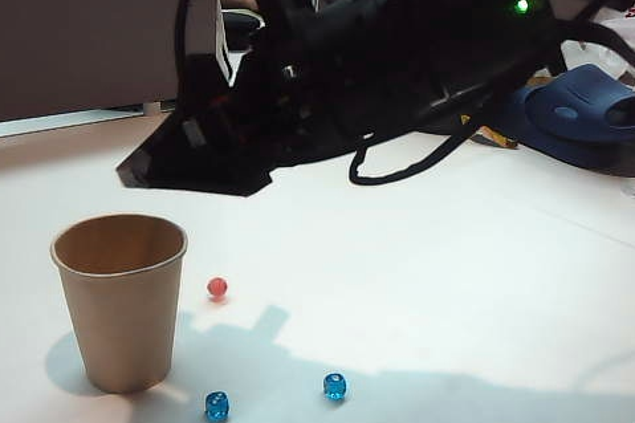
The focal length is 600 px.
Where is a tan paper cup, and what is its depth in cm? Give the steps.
Pixel: (118, 261)
Edges: (118, 215), (118, 391)
Span in pixels = 391 - 215 = 176 px
Physical span ~ 10.9 cm
Distance = focal length * physical span / span in pixels = 600 * 10.9 / 176 = 37.2 cm
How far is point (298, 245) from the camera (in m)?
0.562
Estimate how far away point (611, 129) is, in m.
0.785
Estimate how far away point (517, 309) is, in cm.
49.9
